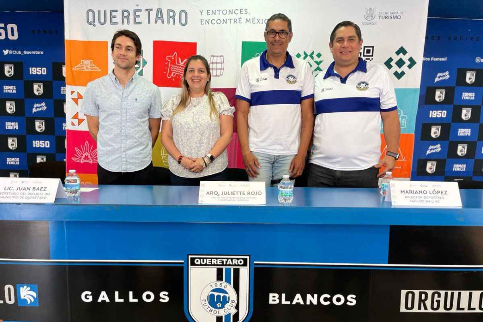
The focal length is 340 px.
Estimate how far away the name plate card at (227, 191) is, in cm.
126.5
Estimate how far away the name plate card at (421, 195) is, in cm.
123.2
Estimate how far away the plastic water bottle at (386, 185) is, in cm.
140.0
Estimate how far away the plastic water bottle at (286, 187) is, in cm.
127.8
